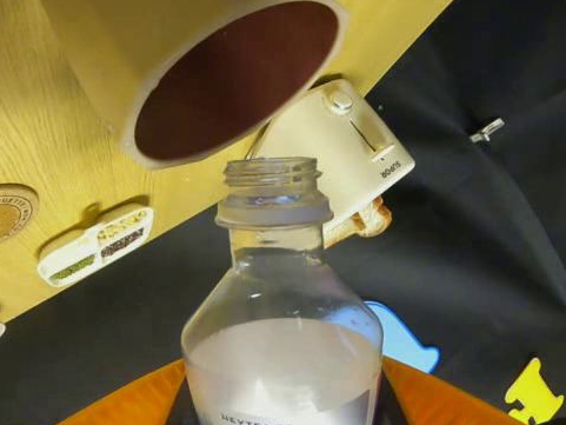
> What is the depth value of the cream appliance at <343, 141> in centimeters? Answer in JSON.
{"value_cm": 41.8}
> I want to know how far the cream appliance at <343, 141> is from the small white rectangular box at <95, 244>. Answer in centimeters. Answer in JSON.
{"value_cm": 29.6}
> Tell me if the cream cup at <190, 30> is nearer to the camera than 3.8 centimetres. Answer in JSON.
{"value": false}
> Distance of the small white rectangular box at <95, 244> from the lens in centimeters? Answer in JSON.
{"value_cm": 36.9}
